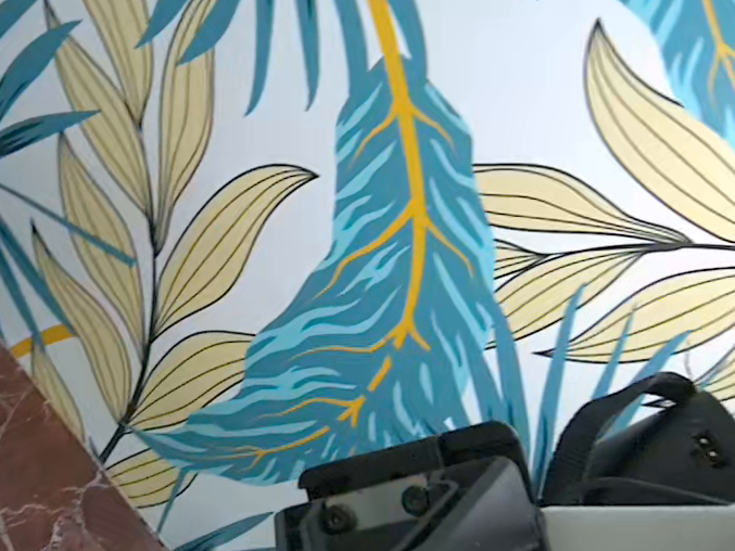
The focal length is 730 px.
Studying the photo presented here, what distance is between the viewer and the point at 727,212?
25.64 inches

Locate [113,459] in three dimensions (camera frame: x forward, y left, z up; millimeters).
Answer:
(777, 289, -195)

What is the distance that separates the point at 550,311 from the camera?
2.245 ft

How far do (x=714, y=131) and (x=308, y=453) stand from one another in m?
0.432

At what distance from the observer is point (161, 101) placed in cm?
67.4

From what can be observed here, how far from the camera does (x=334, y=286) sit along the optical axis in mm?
699

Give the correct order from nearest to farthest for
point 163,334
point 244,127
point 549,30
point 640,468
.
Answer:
point 640,468 < point 549,30 < point 244,127 < point 163,334

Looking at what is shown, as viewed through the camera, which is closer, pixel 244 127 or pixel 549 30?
pixel 549 30

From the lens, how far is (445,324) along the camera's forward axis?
27.45 inches

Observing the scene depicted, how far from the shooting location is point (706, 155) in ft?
2.106

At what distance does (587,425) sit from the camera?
277mm

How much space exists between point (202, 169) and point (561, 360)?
36.5 centimetres

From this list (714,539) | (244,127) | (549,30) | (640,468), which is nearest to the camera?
(714,539)

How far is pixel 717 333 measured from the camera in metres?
0.677

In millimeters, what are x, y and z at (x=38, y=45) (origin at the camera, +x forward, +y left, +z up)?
(674, 311, 202)

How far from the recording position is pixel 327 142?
669 millimetres

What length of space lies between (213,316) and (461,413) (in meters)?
0.258

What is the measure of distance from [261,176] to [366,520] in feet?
1.721

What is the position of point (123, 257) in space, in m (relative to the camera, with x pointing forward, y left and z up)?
(0.715, 0.248, 0.017)

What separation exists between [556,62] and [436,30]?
9.5cm

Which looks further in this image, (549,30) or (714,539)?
(549,30)

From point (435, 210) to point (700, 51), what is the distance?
0.214 meters

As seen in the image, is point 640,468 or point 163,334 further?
point 163,334
